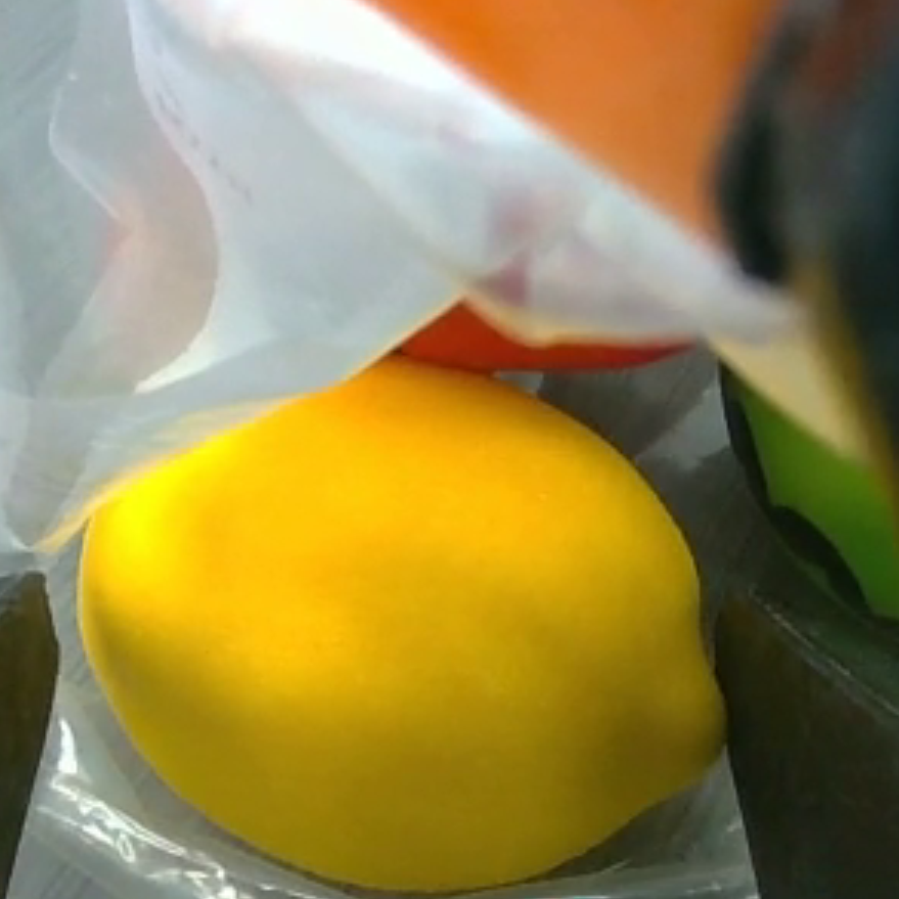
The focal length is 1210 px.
width across the yellow fruit at (391, 624) ... 74 millimeters
the yellow fruit at (391, 624) depth from viewpoint ... 144 millimeters
